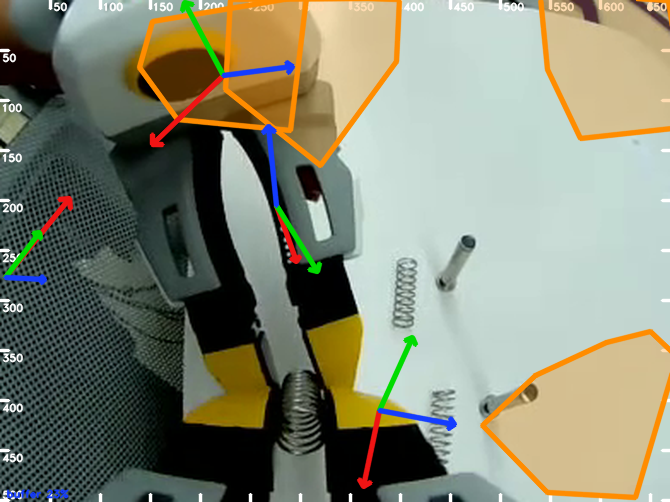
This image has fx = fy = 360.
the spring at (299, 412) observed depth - 11.6 centimetres
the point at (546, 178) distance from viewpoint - 33.2 centimetres
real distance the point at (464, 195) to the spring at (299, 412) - 26.5 centimetres
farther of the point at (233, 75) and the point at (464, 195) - the point at (464, 195)
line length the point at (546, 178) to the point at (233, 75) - 35.4 centimetres
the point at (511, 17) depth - 57.6 centimetres
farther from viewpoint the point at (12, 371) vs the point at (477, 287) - the point at (477, 287)
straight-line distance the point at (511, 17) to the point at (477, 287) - 65.2 centimetres
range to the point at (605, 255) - 28.3 centimetres
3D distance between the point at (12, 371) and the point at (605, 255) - 48.6 centimetres
